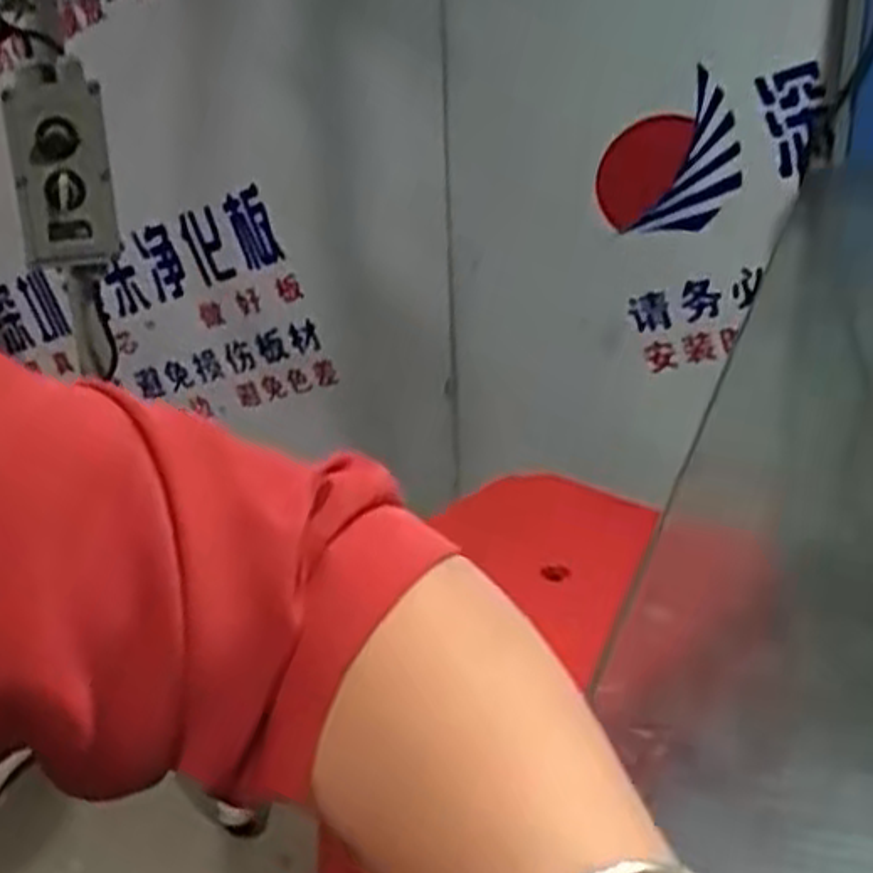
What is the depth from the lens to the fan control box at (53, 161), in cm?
128.4
